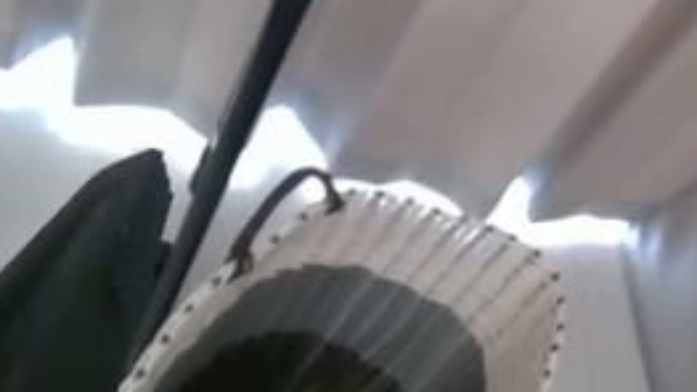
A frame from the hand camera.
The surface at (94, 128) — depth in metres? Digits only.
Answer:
1.31
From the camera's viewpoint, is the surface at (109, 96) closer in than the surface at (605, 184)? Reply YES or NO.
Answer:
YES
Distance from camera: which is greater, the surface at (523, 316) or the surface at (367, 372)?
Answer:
surface at (367, 372)
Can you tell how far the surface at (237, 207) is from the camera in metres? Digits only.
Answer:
1.33
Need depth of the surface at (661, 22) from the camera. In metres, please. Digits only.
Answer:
1.11
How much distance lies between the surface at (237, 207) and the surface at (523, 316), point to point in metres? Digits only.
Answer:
0.52
